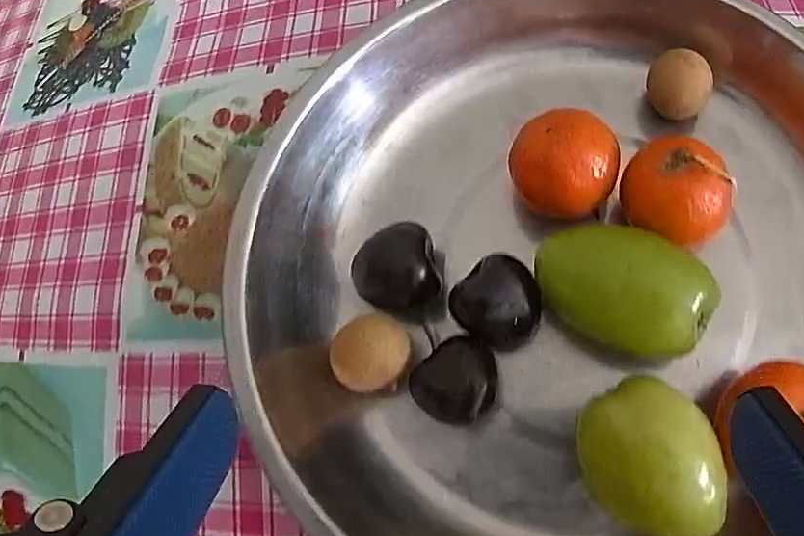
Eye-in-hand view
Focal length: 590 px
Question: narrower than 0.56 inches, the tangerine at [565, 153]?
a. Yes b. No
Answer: b.

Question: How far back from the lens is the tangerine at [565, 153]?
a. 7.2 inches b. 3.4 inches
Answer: a.

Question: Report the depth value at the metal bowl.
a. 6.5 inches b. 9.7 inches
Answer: a.

